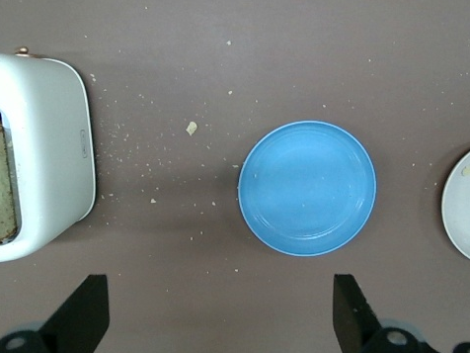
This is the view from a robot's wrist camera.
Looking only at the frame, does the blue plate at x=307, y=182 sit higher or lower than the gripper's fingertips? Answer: Higher
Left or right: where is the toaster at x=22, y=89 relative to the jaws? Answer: Left
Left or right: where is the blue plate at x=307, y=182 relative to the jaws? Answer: Right
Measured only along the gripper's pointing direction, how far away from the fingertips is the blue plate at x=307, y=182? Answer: 39.7 cm
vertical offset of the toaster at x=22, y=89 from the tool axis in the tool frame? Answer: Up 9.1 cm
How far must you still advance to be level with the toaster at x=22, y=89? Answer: 23.2 cm
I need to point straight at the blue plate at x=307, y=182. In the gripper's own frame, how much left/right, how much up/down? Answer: Right 10.0 cm, then down 3.8 cm
